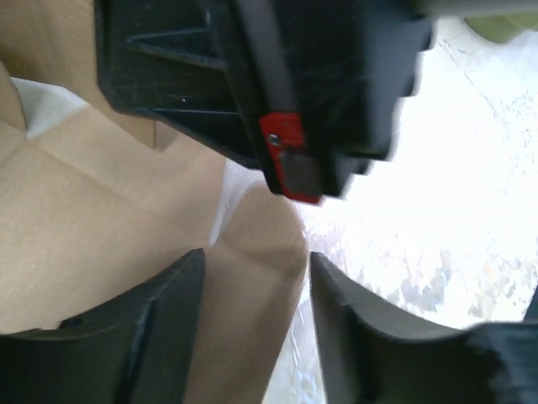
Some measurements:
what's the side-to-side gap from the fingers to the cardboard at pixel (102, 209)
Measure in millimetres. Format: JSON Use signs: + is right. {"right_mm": -67}
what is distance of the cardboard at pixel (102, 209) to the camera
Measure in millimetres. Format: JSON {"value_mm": 143}
